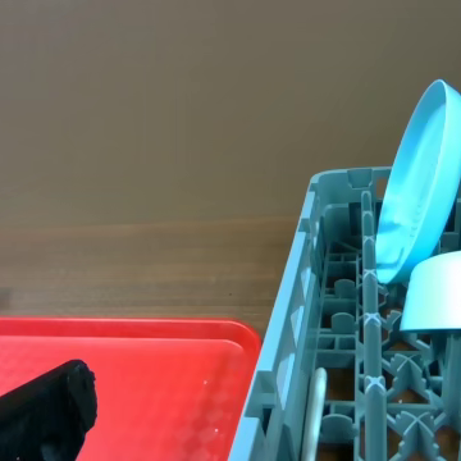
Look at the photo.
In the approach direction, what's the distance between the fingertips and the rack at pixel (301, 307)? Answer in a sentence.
In the pointing direction, the distance still to close between the jaws and the rack at pixel (301, 307) is 6.9 inches.
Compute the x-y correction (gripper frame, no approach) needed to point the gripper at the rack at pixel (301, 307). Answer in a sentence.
To center the rack at pixel (301, 307) on the tool axis, the gripper moves 0.3 inches to the right and 4.0 inches down.
